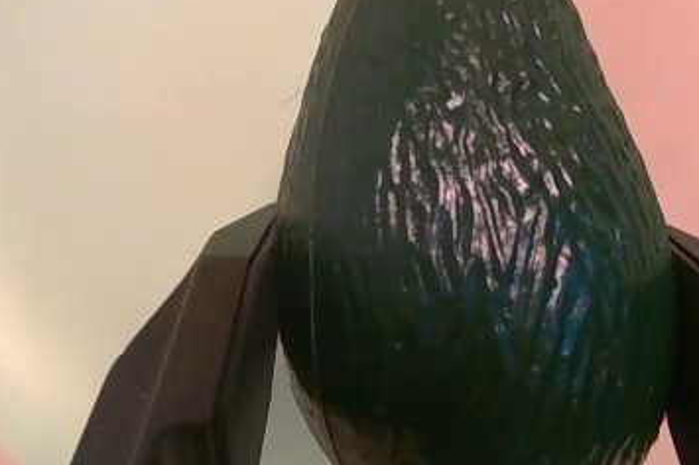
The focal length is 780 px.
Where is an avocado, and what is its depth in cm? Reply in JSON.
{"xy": [475, 294], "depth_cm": 8.9}
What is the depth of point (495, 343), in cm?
8.8
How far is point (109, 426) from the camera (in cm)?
7.8
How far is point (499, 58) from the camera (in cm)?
9.6
